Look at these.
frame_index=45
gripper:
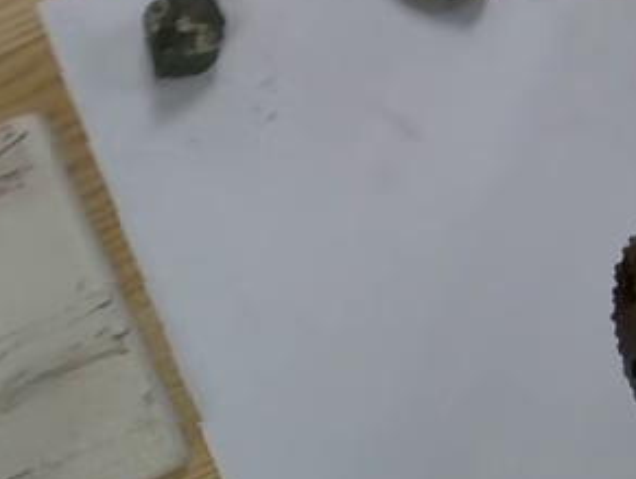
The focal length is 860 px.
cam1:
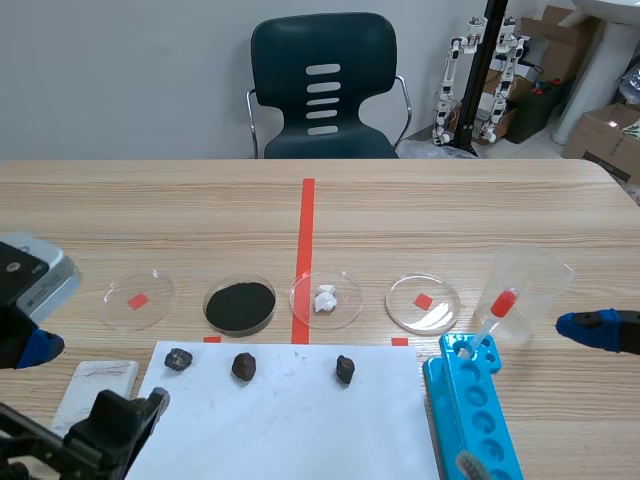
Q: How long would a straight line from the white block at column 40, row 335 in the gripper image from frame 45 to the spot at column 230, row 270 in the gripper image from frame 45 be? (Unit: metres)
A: 0.053
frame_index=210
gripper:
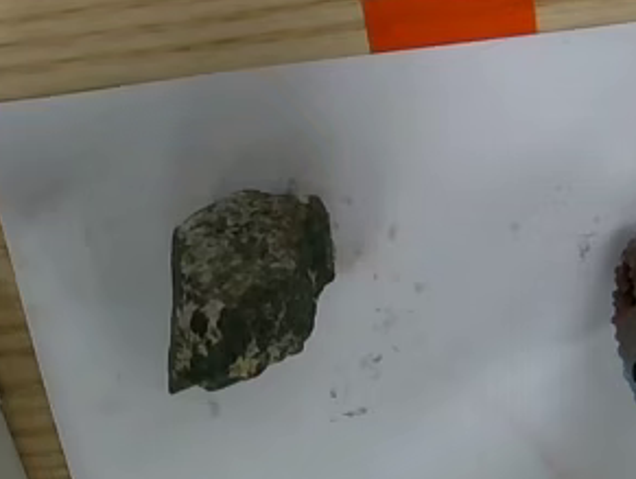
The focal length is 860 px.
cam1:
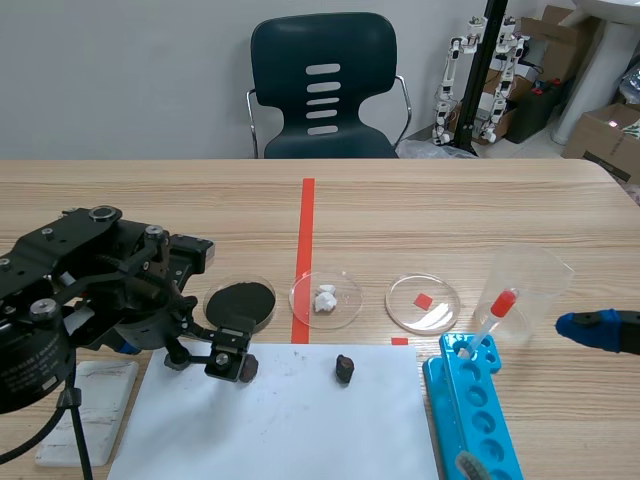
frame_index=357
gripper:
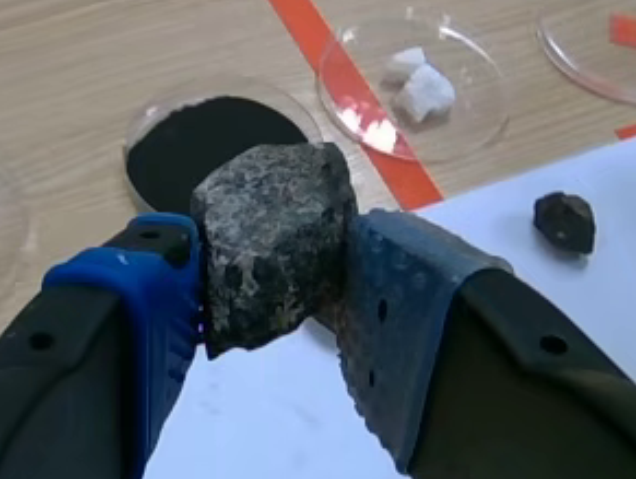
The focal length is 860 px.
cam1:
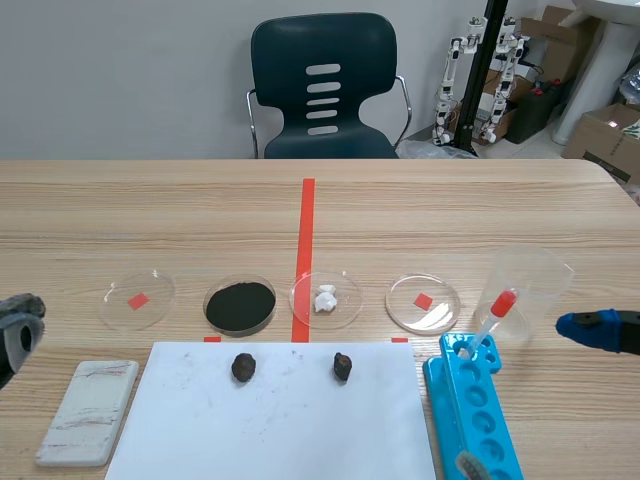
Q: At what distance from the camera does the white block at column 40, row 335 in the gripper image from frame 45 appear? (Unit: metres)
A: 0.213
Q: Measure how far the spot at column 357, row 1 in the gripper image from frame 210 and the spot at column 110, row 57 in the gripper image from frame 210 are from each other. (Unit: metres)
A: 0.032
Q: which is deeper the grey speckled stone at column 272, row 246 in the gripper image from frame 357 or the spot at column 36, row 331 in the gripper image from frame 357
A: grey speckled stone at column 272, row 246 in the gripper image from frame 357
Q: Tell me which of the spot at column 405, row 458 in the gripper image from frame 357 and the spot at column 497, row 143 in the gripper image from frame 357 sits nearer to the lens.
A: spot at column 405, row 458 in the gripper image from frame 357
